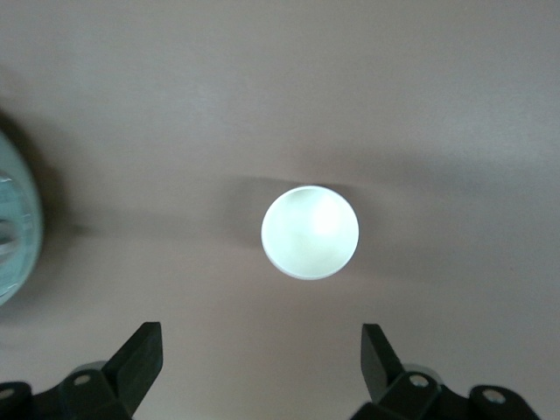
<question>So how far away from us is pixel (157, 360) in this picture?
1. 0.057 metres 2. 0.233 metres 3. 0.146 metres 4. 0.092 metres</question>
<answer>3.</answer>
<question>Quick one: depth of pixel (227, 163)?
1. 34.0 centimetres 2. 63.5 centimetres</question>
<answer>1.</answer>
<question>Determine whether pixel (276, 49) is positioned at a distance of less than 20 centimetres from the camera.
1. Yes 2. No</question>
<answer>2.</answer>
